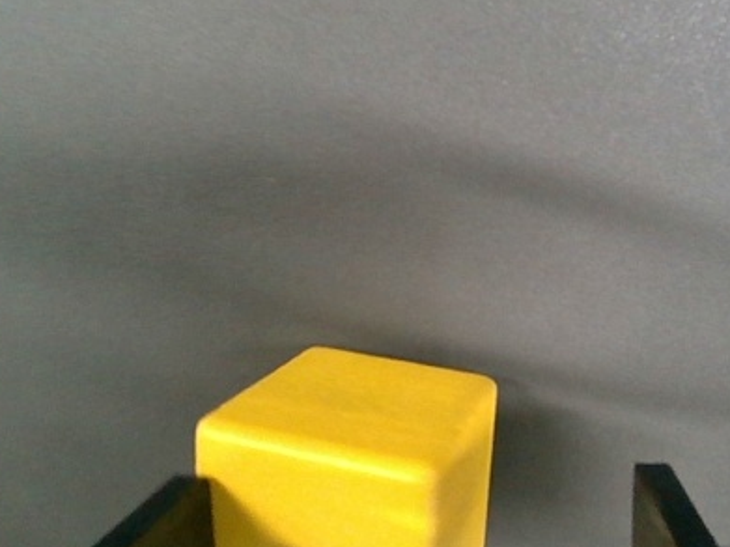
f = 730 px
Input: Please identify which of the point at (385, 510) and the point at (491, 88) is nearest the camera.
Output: the point at (385, 510)
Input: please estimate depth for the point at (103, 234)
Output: approximately 19 cm
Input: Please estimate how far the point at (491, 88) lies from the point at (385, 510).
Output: approximately 9 cm
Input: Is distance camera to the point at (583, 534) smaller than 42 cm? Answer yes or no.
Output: yes
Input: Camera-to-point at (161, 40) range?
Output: approximately 17 cm
